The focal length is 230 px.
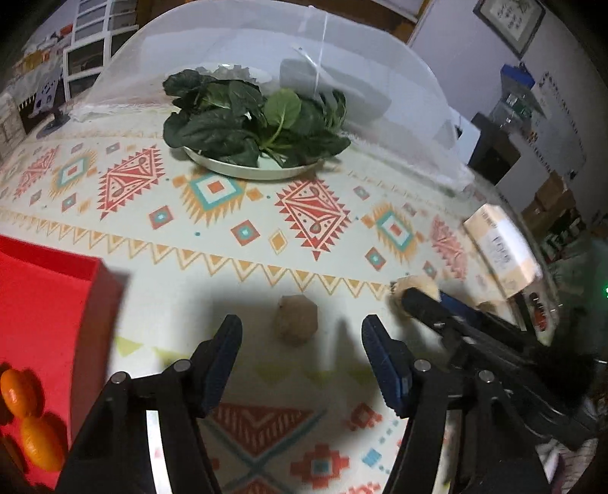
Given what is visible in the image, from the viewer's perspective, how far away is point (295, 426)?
111 millimetres

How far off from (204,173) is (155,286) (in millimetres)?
119

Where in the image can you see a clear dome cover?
[380,76]

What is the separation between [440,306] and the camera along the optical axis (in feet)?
0.42

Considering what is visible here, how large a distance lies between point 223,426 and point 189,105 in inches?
11.05

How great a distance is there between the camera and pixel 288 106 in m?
0.19

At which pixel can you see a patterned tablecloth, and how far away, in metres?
(212, 197), 0.184 metres

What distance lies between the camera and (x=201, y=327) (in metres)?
0.13

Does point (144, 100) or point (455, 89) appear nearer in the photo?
point (144, 100)

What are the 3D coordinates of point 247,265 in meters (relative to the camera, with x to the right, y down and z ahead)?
(-0.038, 0.006, 0.161)

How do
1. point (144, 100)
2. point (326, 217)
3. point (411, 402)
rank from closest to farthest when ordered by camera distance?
point (411, 402) → point (326, 217) → point (144, 100)

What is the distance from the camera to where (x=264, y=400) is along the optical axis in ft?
0.38

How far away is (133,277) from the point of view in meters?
0.13

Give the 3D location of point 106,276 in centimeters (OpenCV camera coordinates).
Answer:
(-11.1, 1.1, 9.7)

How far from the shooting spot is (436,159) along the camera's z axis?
307mm

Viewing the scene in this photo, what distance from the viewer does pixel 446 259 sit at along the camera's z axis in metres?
0.24

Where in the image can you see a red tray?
(49, 304)

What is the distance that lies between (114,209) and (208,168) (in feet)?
0.31

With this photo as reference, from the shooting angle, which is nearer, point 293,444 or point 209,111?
point 293,444

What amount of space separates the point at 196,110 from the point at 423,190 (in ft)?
1.08
